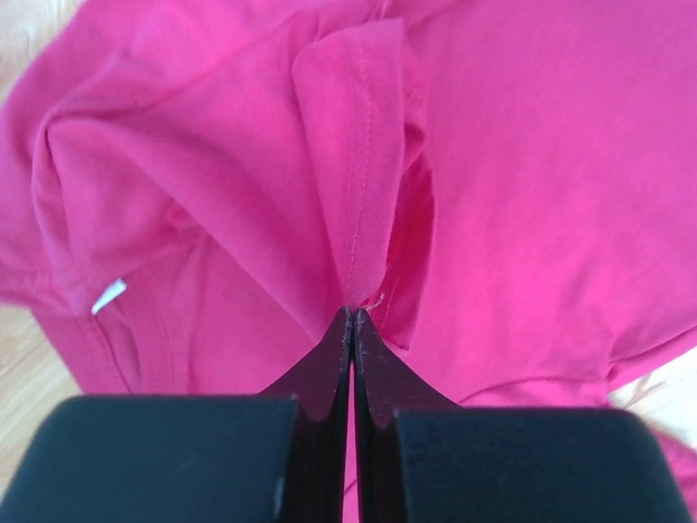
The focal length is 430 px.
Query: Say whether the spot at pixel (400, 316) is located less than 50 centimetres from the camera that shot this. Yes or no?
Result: yes
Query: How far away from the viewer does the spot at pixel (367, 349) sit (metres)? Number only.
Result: 0.106
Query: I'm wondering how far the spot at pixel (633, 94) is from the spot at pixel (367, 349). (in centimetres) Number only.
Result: 18.3
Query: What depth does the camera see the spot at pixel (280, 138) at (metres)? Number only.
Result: 0.207
